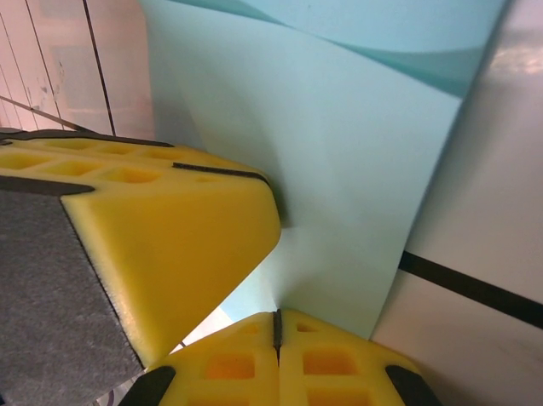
Report the depth value at the surface at 233,54.
7.6 cm
What's the length of the vector from the surface at 233,54 to the surface at 326,117?
3.0 cm
How much distance separates the camera from the surface at 303,284?
8.4 cm
I want to know how far the surface at 436,113 is from the camera.
4.8 cm
Of the surface at 91,14 and the surface at 225,116, is the latter farther from the camera? Return a boolean.
false
Depth-wise, which is further back, the surface at 170,141 or the surface at 326,117?
the surface at 170,141
I need the actual distance from the surface at 170,141 to the surface at 436,113, not the on-screen one.
8.8 cm
